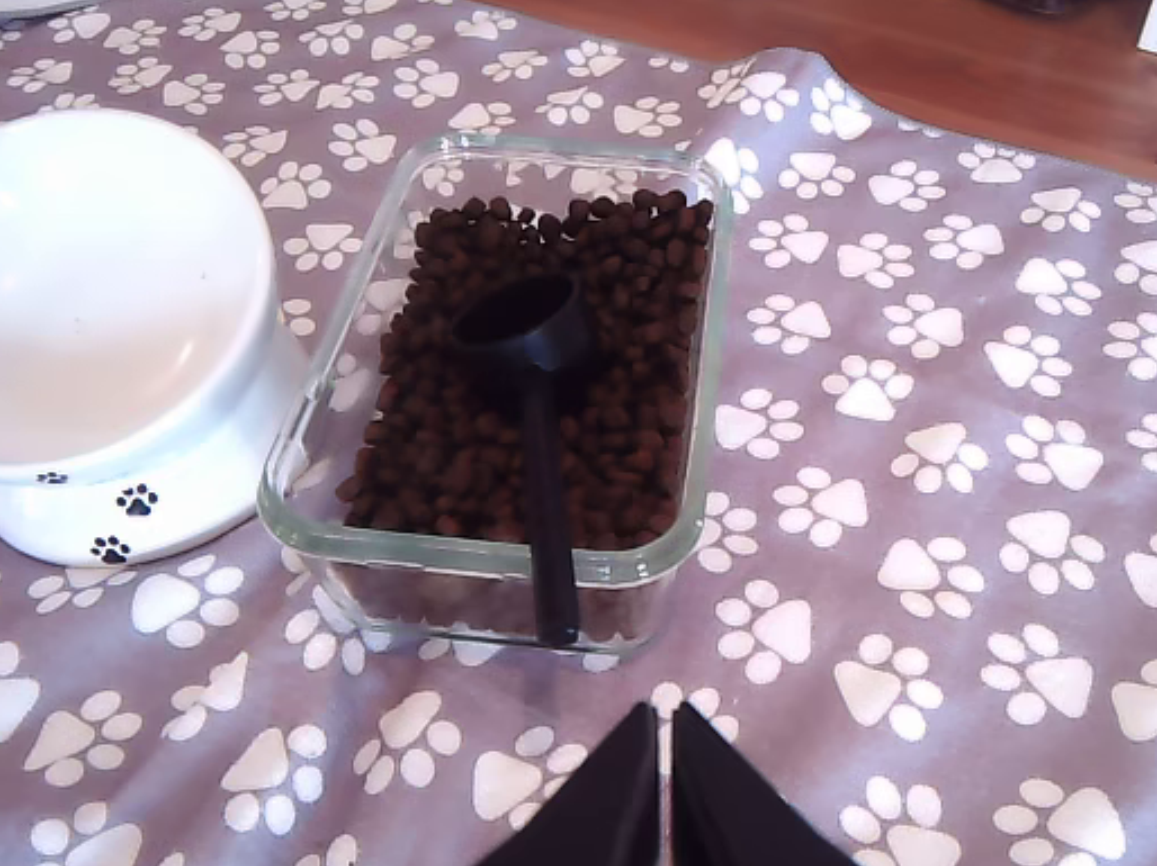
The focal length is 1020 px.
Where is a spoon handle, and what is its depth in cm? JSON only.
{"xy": [554, 592], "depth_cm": 23.0}
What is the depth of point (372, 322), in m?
0.324
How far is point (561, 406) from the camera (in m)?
0.316
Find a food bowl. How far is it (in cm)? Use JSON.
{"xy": [109, 367], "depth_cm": 34.5}
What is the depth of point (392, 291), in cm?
34.0
